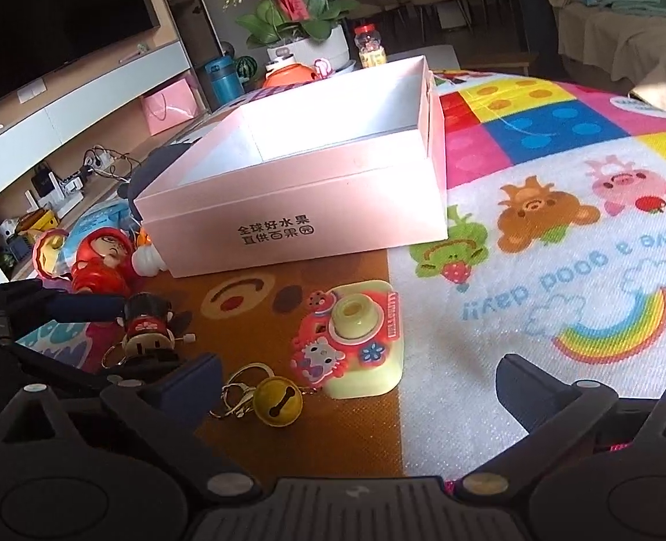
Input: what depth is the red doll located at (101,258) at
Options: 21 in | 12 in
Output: 12 in
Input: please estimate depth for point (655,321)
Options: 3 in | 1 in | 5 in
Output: 5 in
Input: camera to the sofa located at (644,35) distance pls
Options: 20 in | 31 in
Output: 31 in
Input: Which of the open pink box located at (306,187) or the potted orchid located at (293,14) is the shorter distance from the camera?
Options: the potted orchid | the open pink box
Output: the open pink box
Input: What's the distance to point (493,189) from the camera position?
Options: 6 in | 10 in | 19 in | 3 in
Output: 10 in
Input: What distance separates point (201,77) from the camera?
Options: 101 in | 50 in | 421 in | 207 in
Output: 101 in
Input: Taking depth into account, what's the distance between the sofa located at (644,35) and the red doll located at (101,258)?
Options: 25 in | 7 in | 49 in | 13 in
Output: 49 in
